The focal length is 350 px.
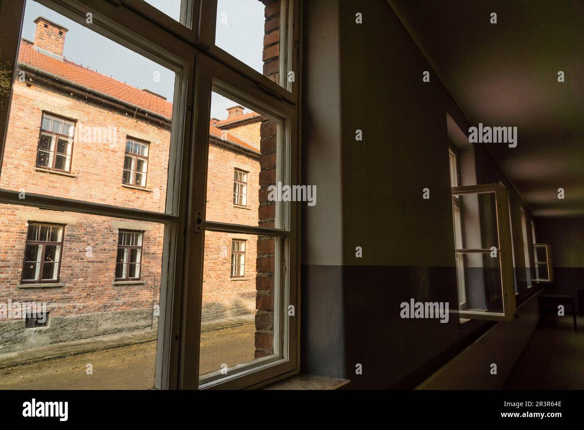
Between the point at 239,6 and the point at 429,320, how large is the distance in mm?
2364

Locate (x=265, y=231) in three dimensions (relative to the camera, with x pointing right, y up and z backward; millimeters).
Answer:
(-115, -72, -1515)

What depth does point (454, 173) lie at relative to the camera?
4836 millimetres

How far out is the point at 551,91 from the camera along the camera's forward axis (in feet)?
12.6

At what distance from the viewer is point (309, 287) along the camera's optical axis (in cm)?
168

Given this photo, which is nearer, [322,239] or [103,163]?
[103,163]

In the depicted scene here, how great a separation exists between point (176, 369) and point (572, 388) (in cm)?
518

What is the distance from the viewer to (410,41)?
2.83 metres

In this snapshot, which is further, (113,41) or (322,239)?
(322,239)

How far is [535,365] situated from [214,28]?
6.81 meters

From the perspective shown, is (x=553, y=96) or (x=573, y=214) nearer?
(x=553, y=96)

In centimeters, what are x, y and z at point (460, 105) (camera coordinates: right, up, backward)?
(206, 133, -424)

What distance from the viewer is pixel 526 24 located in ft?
9.11

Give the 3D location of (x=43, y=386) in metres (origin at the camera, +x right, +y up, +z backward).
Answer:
(-0.61, -0.42, -0.84)

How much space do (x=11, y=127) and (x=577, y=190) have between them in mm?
10788

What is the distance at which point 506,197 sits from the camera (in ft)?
11.1

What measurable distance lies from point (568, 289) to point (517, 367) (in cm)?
999

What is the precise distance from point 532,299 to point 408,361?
25.0 feet

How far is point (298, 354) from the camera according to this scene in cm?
161

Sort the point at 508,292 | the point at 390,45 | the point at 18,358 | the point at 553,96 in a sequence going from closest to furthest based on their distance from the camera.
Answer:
the point at 18,358 < the point at 390,45 < the point at 508,292 < the point at 553,96

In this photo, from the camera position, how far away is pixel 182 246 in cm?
115

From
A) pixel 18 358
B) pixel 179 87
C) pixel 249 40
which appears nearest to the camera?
pixel 18 358

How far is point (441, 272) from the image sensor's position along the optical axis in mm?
2926
